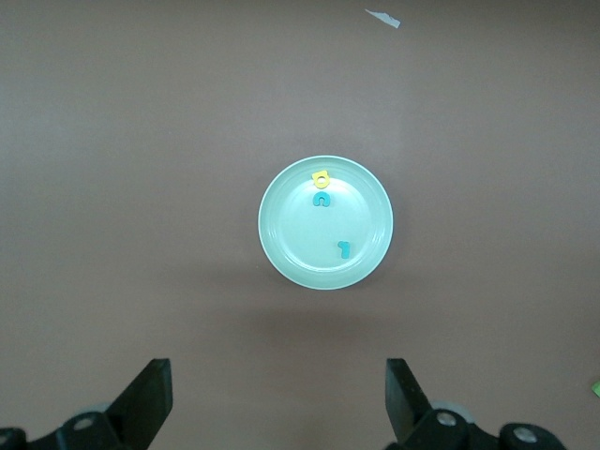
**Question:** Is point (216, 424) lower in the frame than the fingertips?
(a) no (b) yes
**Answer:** b

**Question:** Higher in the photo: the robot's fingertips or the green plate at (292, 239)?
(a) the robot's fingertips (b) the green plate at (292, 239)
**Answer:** b

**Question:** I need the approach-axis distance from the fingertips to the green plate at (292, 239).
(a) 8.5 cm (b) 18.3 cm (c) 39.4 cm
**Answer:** c

